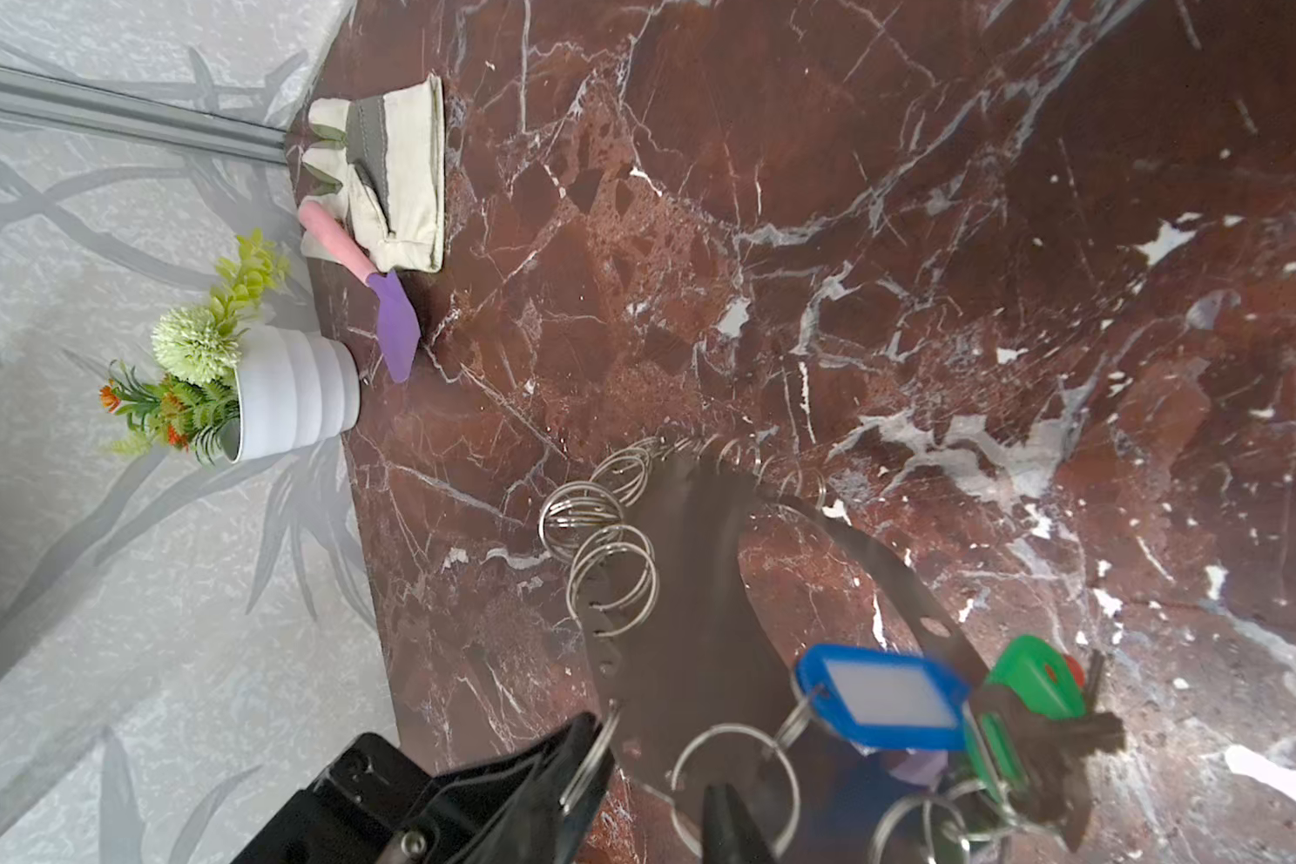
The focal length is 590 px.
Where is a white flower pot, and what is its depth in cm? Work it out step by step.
Location: (295, 375)
Endpoints: (238, 391), (358, 409)
Size in pixels = √((358 − 238)² + (409 − 391)²) = 121 px
Physical size ≈ 11.3 cm
Distance = focal length × physical size ÷ size in pixels = 590 × 11.3 ÷ 121 = 55.1 cm
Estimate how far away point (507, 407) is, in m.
0.440
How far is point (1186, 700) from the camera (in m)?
0.193
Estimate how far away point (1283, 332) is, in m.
0.167
